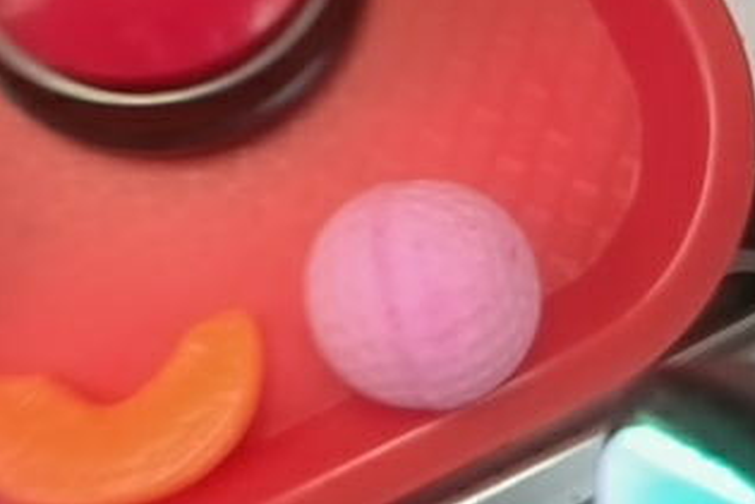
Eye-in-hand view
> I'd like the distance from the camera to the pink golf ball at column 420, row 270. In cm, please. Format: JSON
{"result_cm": 12.5}
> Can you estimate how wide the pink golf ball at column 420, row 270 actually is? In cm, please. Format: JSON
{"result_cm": 3.9}
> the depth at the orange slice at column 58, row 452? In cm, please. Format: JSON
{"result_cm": 14.6}
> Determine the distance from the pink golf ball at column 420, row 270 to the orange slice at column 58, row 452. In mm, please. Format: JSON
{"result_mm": 76}
